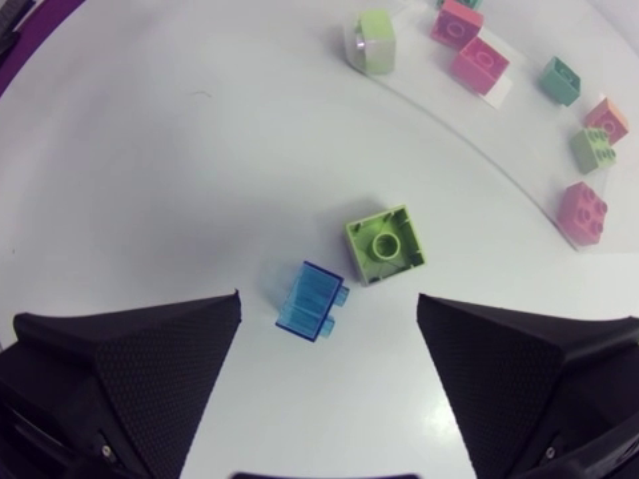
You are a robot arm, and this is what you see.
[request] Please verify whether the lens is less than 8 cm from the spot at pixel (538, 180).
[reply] no
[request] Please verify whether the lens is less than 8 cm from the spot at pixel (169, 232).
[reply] no
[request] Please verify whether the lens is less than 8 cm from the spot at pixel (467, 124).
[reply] no
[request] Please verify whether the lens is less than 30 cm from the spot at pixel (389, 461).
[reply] yes
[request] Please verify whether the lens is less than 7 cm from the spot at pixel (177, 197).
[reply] no
